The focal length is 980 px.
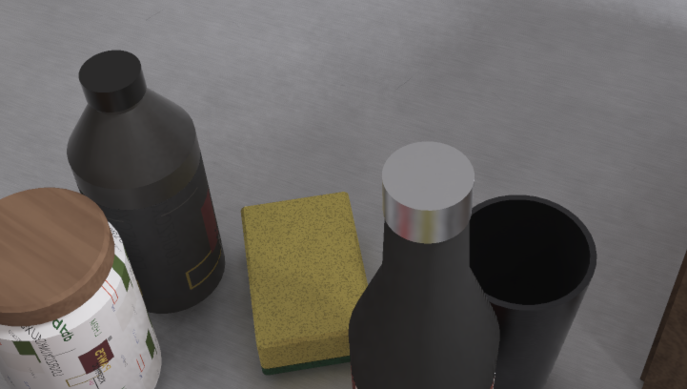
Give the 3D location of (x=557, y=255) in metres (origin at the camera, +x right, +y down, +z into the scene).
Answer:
(0.106, 0.030, 0.485)

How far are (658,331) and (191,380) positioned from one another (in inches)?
9.74

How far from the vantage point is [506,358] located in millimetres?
472

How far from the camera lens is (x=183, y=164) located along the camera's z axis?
1.620 feet

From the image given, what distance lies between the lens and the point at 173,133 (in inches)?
19.31

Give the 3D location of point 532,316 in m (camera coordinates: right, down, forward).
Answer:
(0.084, 0.054, 0.436)

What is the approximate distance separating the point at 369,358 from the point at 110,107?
0.603 feet

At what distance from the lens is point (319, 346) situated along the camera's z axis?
522mm

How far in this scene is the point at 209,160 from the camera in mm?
644

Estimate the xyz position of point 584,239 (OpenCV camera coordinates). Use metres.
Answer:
(0.112, 0.021, 0.458)

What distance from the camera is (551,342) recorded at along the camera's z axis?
465 millimetres

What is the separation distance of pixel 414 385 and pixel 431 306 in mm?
37

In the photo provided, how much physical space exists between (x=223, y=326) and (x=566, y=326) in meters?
0.200

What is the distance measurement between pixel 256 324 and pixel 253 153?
0.513ft

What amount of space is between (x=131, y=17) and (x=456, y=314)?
47.3 centimetres

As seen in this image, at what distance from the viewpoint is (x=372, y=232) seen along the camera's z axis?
599 millimetres

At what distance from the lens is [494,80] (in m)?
0.680

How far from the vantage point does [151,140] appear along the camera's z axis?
18.94 inches
